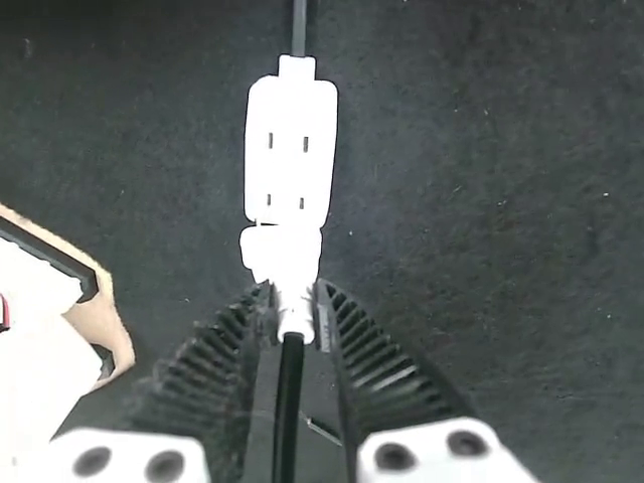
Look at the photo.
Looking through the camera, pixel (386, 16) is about 14.5 centimetres away.
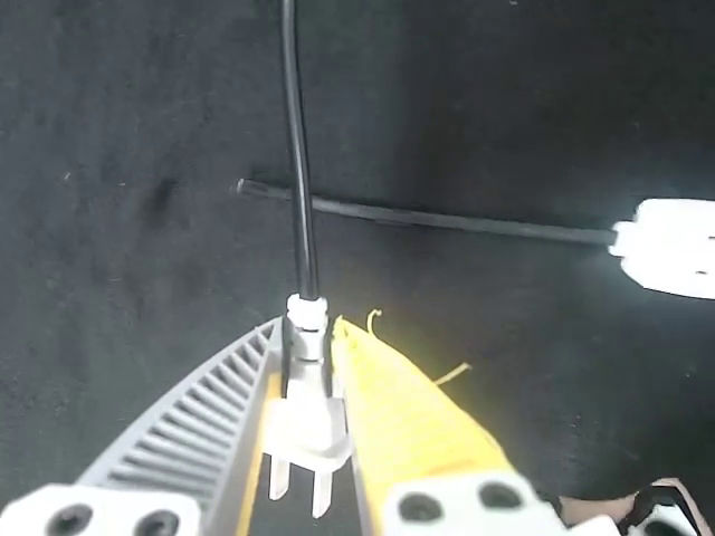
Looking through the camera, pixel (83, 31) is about 17.2 centimetres away.
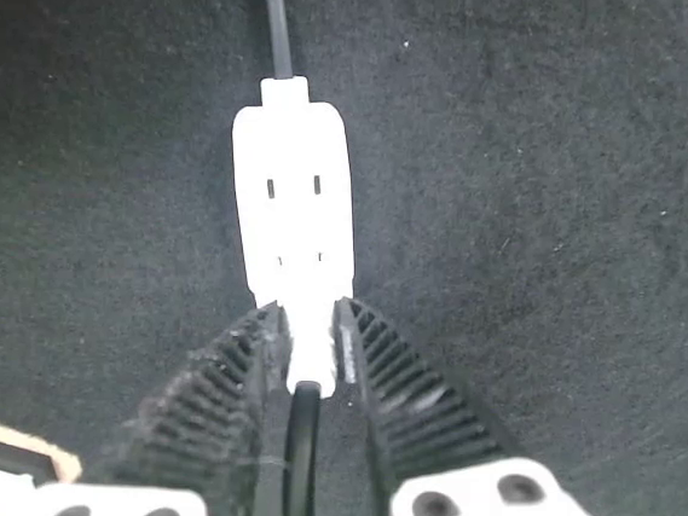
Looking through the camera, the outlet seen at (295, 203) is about 13.5 centimetres away.
